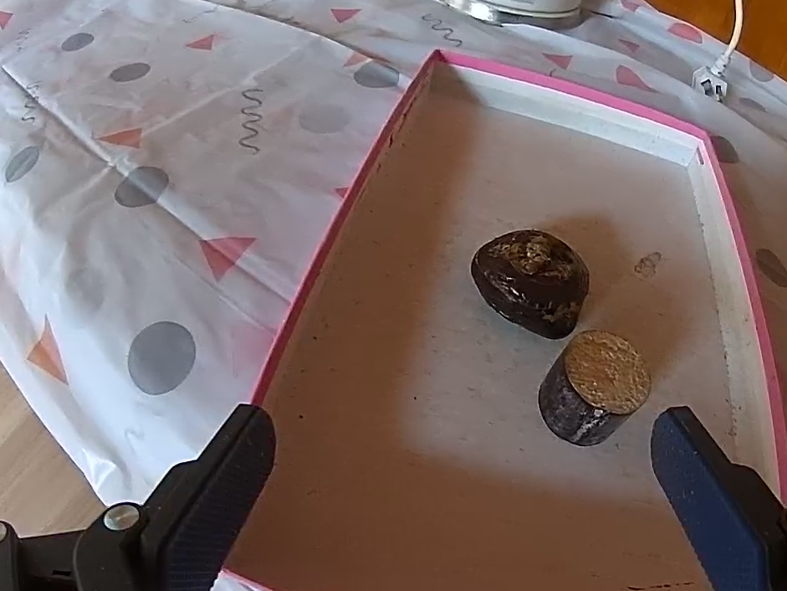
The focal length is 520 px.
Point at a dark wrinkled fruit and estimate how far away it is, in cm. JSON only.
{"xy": [533, 280], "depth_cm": 19.3}
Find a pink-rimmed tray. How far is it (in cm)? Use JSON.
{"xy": [421, 503], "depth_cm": 15.4}
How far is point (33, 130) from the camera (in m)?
0.23
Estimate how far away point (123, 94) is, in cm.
27.0
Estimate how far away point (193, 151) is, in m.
0.24
